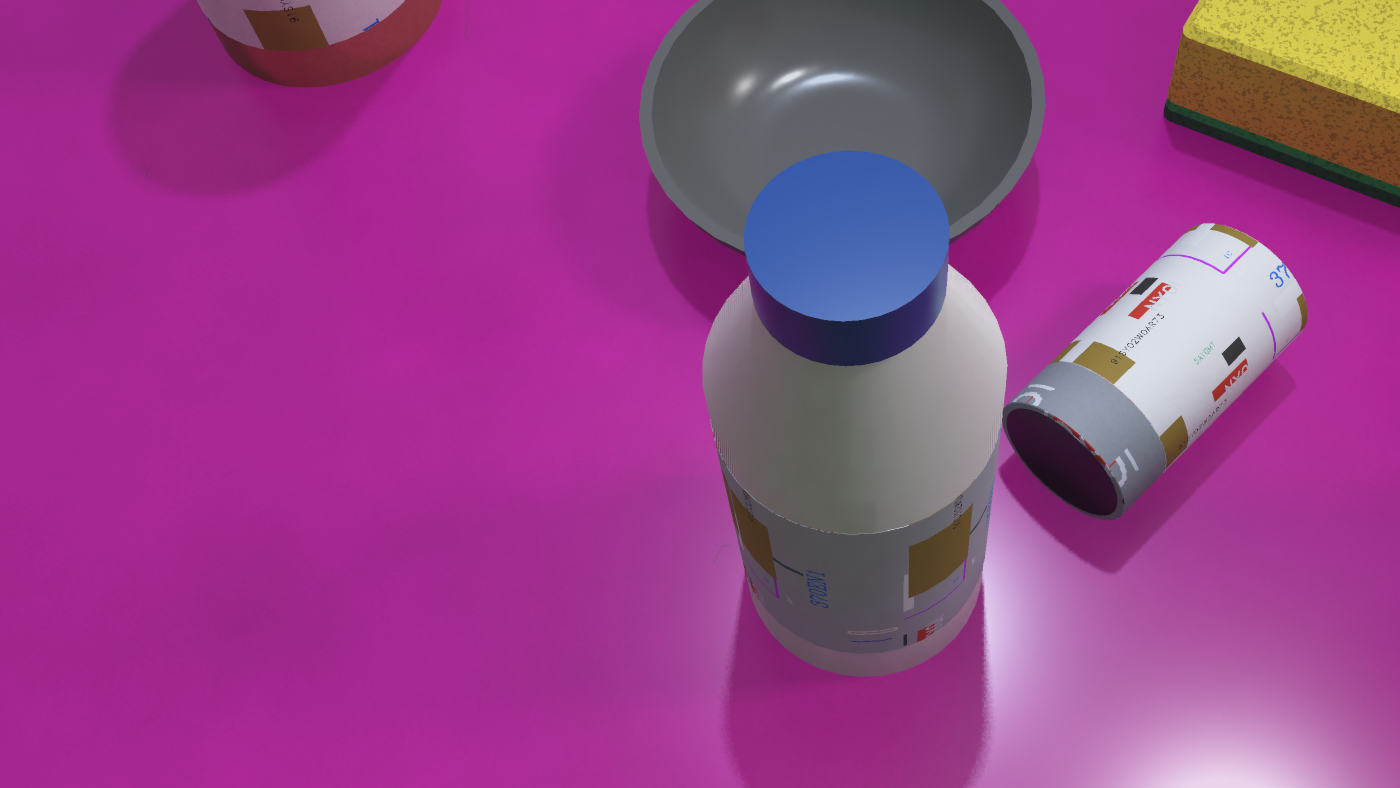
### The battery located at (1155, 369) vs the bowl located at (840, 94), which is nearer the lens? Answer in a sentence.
The battery is closer to the camera.

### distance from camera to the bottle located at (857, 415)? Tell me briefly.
23.9 centimetres or so.

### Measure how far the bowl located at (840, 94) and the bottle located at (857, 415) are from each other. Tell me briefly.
Roughly 17.6 centimetres in a straight line.

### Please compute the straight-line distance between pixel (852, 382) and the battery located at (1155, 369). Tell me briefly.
Estimated: 10.7 centimetres.

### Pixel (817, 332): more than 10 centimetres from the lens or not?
yes

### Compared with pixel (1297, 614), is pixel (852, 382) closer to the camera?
yes

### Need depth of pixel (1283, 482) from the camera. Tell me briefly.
33.6 centimetres or so.

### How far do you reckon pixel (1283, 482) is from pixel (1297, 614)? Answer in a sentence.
They're about 3.0 centimetres apart.

